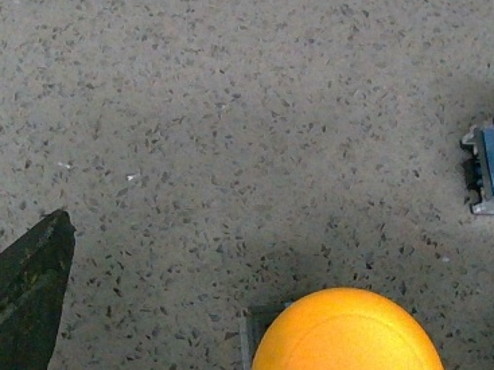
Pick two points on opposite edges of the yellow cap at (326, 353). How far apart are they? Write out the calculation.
Actual size ≈ 3.4 cm
Edges: (255, 353), (438, 353)
Size in the image = 438 - 255 = 183 px
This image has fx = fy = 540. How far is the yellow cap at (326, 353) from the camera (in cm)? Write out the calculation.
Distance from the camera = focal length * actual size / size in the image = 540 * 3.4 / 183 = 10.0 cm
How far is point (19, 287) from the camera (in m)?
0.079
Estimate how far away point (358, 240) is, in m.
0.185
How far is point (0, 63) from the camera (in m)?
0.199
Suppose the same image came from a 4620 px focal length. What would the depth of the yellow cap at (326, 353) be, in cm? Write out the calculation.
Distance from the camera = focal length * actual size / size in the image = 4620 * 3.4 / 183 = 85.8 cm
